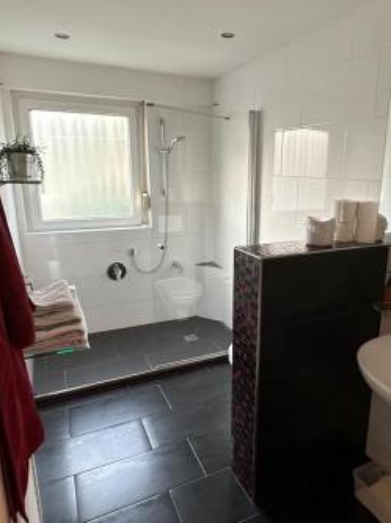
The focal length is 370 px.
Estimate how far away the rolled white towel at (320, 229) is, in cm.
160.7
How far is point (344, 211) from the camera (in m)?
1.686
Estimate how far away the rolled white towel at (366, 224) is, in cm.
170.1
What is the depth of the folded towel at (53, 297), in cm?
160.5
